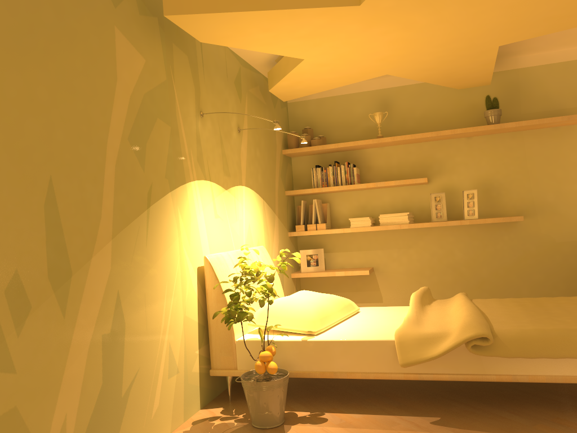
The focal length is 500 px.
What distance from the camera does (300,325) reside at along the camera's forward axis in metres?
2.96

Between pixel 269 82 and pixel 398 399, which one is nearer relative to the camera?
pixel 398 399

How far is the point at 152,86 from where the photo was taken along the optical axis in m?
2.69

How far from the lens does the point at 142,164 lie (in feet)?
8.35

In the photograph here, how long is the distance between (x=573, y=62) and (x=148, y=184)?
3863mm

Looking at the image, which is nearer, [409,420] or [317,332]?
[409,420]

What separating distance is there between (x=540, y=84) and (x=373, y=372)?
3207 mm

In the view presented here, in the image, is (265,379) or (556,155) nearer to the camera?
(265,379)

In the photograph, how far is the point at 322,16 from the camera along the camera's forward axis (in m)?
2.71

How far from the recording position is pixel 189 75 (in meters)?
3.11

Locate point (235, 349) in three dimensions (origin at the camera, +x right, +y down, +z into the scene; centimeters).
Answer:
(-32, 79, 296)

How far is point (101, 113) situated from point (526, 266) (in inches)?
151

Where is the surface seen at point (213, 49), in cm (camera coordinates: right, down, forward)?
(-52, -116, 348)

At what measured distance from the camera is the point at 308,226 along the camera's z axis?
15.7ft

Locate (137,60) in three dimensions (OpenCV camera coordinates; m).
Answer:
(-0.78, -0.80, 2.57)

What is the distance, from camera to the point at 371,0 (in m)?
2.56

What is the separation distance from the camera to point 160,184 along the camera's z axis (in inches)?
106

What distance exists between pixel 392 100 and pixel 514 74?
1.10 metres

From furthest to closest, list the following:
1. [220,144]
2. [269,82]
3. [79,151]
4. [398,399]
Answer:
[269,82] → [220,144] → [398,399] → [79,151]

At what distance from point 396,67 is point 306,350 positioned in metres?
2.19

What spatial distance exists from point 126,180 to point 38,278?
2.32ft

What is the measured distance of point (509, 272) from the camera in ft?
14.8

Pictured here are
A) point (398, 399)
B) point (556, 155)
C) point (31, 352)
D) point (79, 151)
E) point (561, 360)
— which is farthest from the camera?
point (556, 155)
